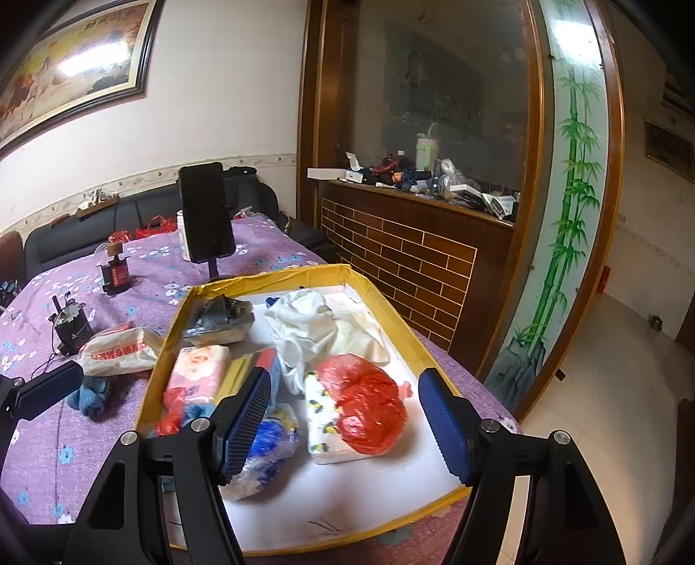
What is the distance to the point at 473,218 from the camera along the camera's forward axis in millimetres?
734

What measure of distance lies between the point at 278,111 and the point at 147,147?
97.0 cm

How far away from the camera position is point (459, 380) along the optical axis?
0.247 metres

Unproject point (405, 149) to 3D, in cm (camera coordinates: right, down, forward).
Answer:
(29.7, -71.2, 109.5)

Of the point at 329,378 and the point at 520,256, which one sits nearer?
the point at 329,378

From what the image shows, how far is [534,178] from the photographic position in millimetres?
540

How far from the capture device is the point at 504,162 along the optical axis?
2.305 ft

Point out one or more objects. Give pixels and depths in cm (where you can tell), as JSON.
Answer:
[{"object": "yellow-rimmed tray", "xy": [411, 346], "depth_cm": 23.4}, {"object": "red bag", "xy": [369, 404], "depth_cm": 14.3}, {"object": "counter", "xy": [80, 463]}]

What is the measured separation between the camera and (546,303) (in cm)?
71.7

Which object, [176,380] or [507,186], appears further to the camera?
[507,186]

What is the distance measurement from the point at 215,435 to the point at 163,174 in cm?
191.6

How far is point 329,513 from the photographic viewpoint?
0.130 metres

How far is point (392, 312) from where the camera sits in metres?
0.270

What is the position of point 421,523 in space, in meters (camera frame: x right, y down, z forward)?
(0.054, 0.152, 0.128)

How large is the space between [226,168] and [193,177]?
5.042 feet

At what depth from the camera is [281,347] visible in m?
0.206

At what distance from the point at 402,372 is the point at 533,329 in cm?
82.5

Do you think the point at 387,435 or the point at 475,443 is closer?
the point at 475,443
